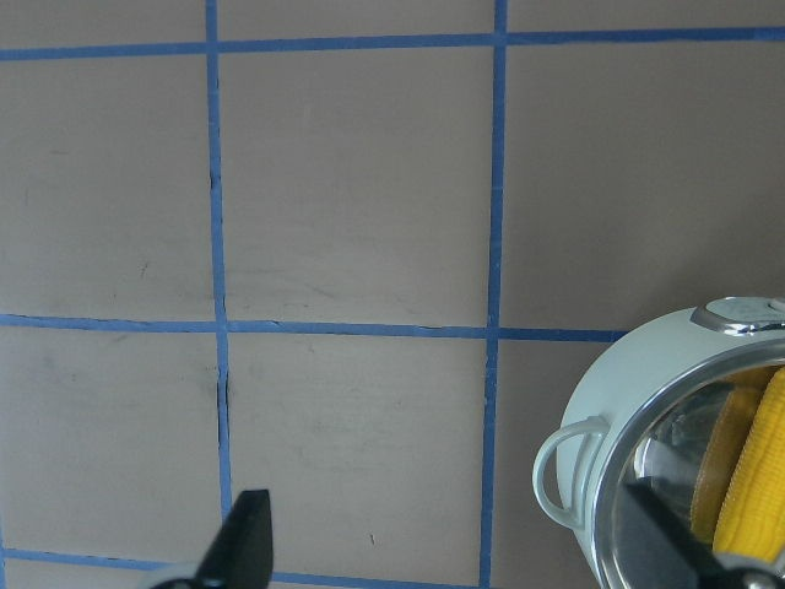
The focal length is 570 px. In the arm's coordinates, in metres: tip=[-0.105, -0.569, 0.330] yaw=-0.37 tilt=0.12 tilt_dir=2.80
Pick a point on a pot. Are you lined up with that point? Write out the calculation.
Pot: pixel (653, 392)
Where the gripper would land: (455, 321)
Gap right in the image ≈ 0.122 m
Gap up in the image ≈ -0.024 m
Image right, in the arm's axes = (cos(yaw), sin(yaw)) = (cos(-0.37), sin(-0.37)) = (0.932, -0.362)
Image up, in the arm's axes = (-sin(yaw), cos(yaw)) = (0.362, 0.932)
Move = gap right · image right + gap up · image up = 0.122 · (0.932, -0.362) + (-0.024) · (0.362, 0.932) = (0.105, -0.067) m
Goal = tip + move = (-0.105, -0.569) + (0.105, -0.067) = (0.000, -0.636) m
Length of the move = √(0.105² + (-0.067)²) = 0.125 m
Lined up (within 0.02 m)? 0.125 ≥ 0.02, so no
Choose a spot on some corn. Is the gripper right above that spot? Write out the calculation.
Corn: pixel (751, 527)
Where the gripper would land: (455, 321)
Gap right in the image ≈ 0.203 m
Gap up in the image ≈ -0.129 m
Image right, in the arm's axes = (cos(yaw), sin(yaw)) = (cos(-0.37), sin(-0.37)) = (0.932, -0.362)
Image up, in the arm's axes = (-sin(yaw), cos(yaw)) = (0.362, 0.932)
Move = gap right · image right + gap up · image up = 0.203 · (0.932, -0.362) + (-0.129) · (0.362, 0.932) = (0.142, -0.194) m
Goal = tip + move = (-0.105, -0.569) + (0.142, -0.194) = (0.037, -0.763) m
Length of the move = √(0.142² + (-0.194)²) = 0.240 m
Lined up (within 0.02 m)? 0.240 ≥ 0.02, so no
